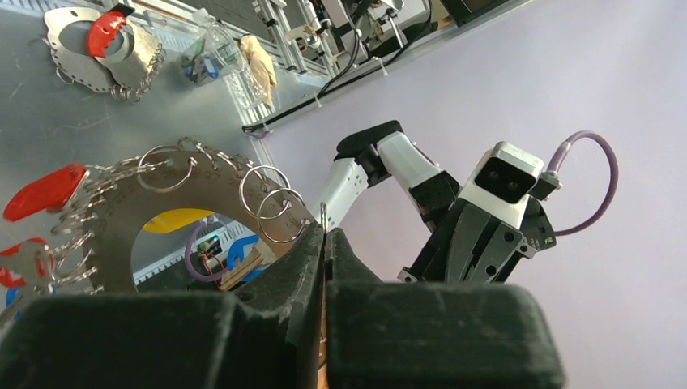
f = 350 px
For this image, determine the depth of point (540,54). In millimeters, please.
approximately 653 mm

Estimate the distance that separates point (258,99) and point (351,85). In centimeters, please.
approximately 23.0 cm

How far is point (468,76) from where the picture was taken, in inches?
approximately 27.3 in

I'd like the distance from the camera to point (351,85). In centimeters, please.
approximately 73.9 cm

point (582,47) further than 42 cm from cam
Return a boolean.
true

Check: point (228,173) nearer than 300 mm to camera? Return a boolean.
true

